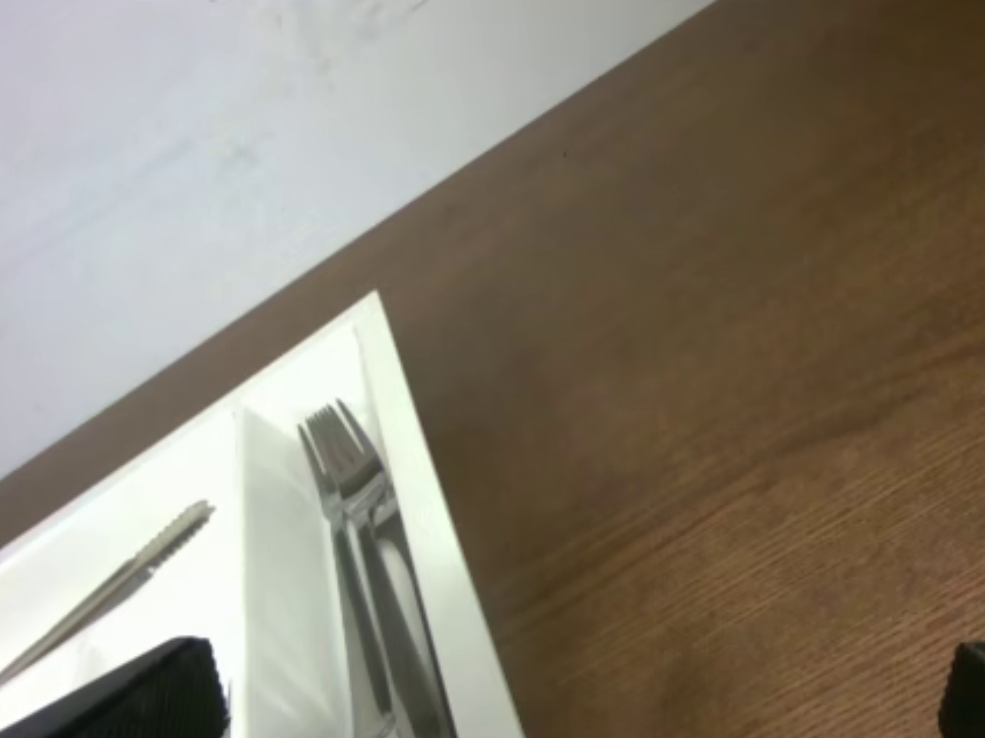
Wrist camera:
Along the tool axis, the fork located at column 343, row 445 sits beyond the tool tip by 10.1 inches.
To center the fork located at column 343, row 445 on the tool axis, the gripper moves 4.5 inches to the left and 4.1 inches down.
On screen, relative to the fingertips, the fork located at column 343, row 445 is higher.
